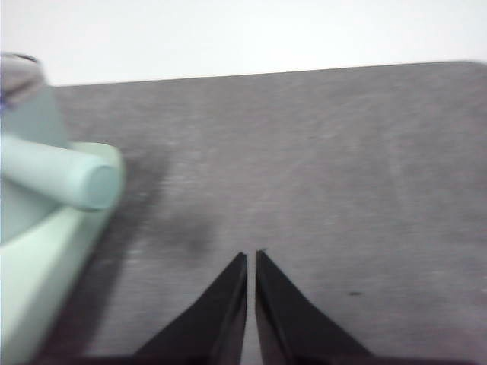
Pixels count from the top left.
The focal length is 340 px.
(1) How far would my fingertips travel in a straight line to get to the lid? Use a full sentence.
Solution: Measured at the fingertips, my distance to the lid is 0.228 m.
